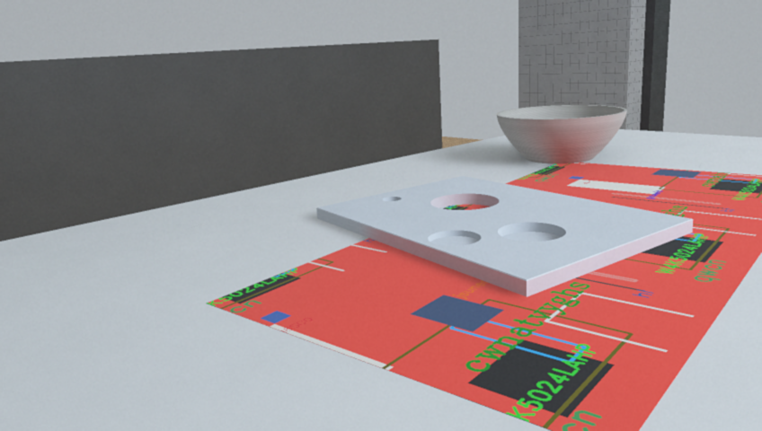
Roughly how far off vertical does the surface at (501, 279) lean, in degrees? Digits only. 0
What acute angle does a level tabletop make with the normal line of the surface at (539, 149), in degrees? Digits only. 38
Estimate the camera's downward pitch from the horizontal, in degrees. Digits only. 15
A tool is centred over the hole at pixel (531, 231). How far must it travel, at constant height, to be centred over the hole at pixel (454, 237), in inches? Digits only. 1.9
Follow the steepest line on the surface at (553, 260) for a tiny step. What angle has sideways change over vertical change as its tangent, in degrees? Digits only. 90
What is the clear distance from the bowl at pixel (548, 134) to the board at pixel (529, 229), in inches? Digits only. 4.0
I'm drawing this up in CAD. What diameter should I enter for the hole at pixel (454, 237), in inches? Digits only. 1.3
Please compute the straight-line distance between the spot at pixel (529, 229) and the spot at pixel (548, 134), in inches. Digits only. 9.0
